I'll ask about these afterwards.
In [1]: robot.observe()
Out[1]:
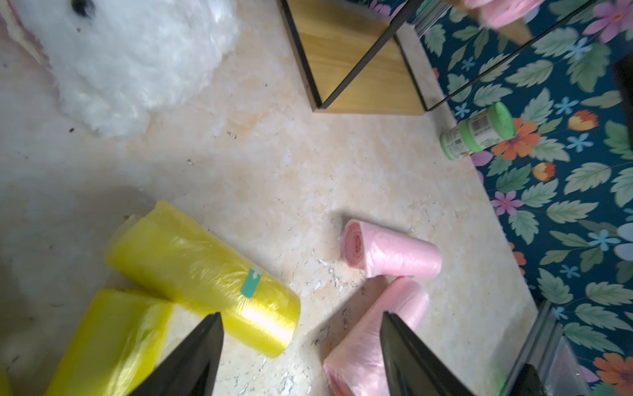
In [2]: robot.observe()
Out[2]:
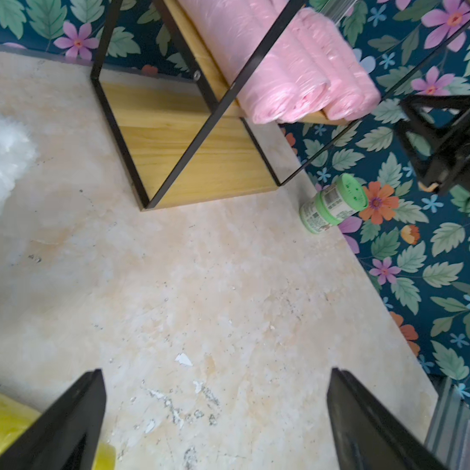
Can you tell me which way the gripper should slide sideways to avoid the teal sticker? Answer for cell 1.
right

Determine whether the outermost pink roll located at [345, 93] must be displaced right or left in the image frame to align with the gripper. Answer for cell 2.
left

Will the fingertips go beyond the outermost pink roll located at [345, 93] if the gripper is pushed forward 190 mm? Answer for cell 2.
No

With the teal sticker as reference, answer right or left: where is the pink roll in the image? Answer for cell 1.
right

